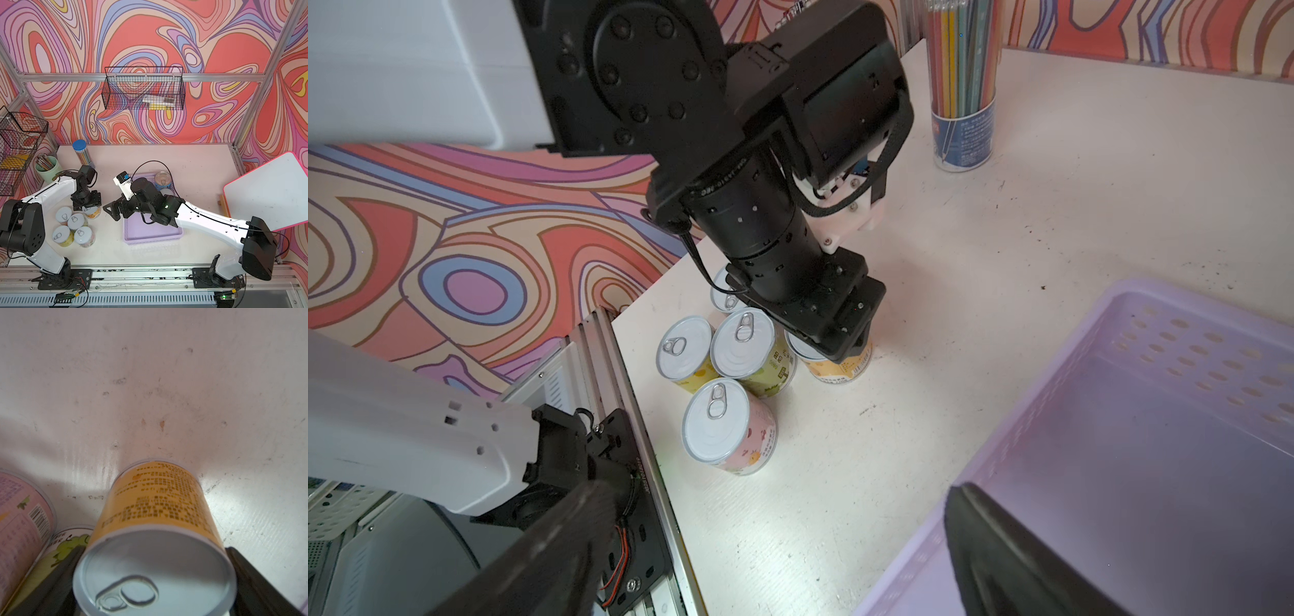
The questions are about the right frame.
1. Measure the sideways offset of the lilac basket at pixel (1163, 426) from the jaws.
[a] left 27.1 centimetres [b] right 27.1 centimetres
b
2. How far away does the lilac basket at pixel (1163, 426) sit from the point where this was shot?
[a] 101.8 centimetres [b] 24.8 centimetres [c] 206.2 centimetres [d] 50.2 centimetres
b
